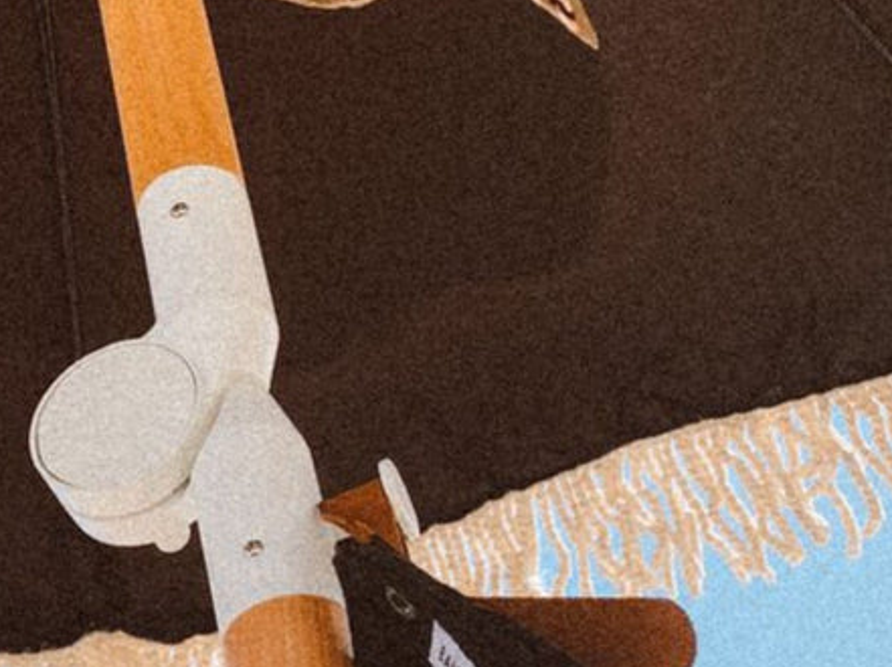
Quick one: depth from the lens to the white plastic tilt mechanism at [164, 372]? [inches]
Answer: 43.9 in
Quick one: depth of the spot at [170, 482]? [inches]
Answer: 43.4 in
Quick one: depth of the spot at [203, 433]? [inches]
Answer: 43.4 in
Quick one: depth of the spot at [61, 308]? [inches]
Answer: 73.6 in
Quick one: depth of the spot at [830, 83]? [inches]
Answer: 72.2 in
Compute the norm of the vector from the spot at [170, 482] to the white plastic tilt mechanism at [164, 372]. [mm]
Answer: 41 mm
